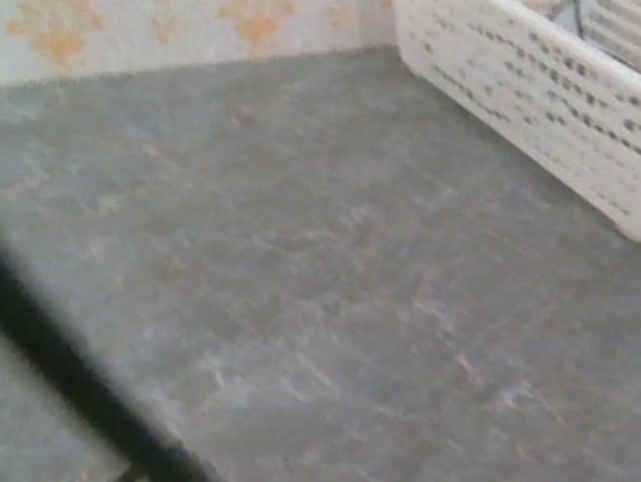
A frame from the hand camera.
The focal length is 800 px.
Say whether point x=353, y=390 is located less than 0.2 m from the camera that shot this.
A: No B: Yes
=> A
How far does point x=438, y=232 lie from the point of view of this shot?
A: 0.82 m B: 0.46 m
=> B
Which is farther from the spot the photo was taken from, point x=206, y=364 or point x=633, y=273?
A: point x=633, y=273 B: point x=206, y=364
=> A
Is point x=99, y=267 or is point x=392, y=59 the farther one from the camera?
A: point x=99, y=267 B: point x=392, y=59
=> B
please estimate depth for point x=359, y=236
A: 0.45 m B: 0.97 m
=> A
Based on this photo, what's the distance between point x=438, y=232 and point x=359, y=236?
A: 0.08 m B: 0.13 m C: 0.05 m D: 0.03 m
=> C
